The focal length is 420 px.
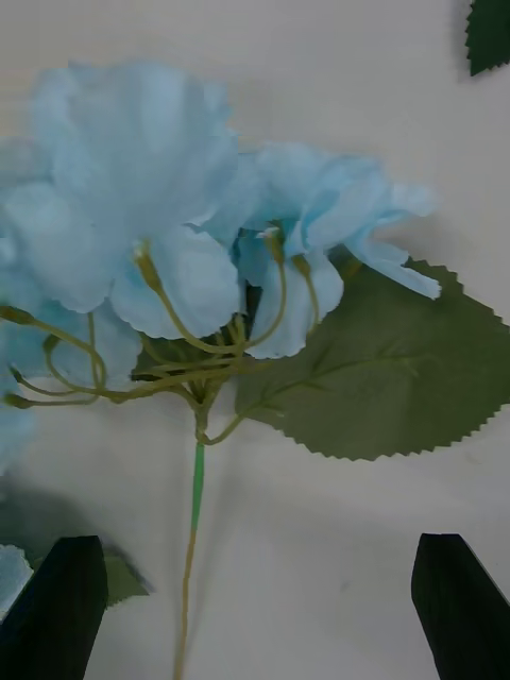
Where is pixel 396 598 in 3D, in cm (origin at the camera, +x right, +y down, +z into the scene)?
(6.8, 11.9, 19.1)

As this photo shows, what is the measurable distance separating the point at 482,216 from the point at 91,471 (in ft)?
0.65

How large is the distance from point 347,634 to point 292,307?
0.17m

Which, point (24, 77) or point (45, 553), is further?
point (45, 553)

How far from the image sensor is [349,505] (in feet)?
0.60

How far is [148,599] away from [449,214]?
22.2 centimetres

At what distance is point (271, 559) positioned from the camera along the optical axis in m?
0.19

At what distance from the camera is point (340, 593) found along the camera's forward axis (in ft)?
0.64

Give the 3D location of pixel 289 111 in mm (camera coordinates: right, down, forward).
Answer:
(15, -85, 153)

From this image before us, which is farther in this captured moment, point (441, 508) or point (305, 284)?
point (441, 508)

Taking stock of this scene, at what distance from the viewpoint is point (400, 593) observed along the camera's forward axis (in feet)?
0.62

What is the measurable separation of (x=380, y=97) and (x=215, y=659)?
26.4 centimetres

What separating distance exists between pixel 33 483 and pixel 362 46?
0.758 ft

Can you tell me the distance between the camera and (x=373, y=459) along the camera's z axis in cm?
17.8

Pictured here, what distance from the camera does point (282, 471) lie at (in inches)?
7.23

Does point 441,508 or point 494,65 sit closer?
point 494,65

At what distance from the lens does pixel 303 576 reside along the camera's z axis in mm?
194

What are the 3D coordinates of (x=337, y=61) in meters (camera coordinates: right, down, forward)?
(0.031, -0.100, 0.148)

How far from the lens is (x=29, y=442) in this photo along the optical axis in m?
0.19

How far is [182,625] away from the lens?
0.21 m
